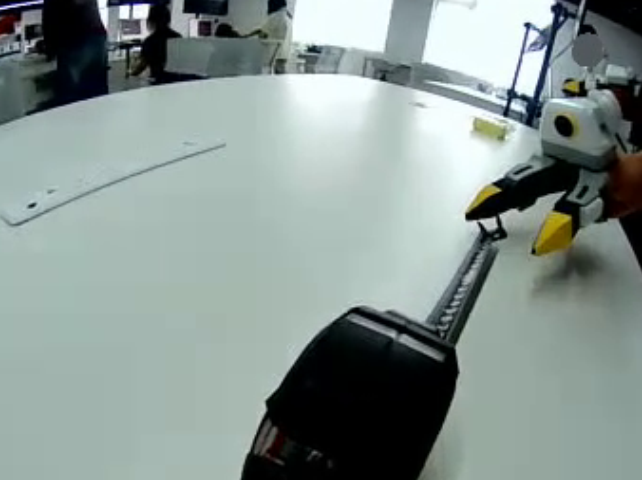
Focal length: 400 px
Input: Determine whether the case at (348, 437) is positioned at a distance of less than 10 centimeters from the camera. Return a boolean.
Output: True
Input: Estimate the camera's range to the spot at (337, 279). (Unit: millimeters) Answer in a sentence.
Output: Relative to the camera, the spot at (337, 279) sits at a depth of 272 millimeters.
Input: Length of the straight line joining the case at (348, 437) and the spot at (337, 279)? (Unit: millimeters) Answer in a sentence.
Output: In the real scene, the case at (348, 437) and the spot at (337, 279) are separated by 188 millimeters, point to point.
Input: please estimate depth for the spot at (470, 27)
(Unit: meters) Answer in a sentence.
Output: From the viewpoint of this photo, the spot at (470, 27) is 4.652 meters away.
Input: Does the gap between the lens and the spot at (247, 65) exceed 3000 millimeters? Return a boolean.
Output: False
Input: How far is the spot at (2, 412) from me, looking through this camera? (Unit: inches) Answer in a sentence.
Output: In this image, the depth of the spot at (2, 412) is roughly 5.4 inches.
